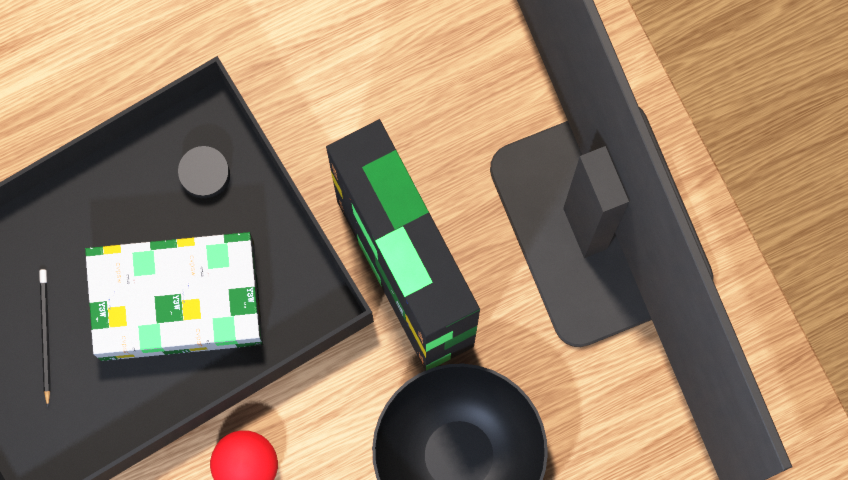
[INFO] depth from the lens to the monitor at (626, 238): 230 centimetres.
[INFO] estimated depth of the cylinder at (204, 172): 244 centimetres.
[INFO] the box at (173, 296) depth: 239 centimetres.
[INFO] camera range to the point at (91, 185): 247 centimetres.
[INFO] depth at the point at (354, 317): 245 centimetres.
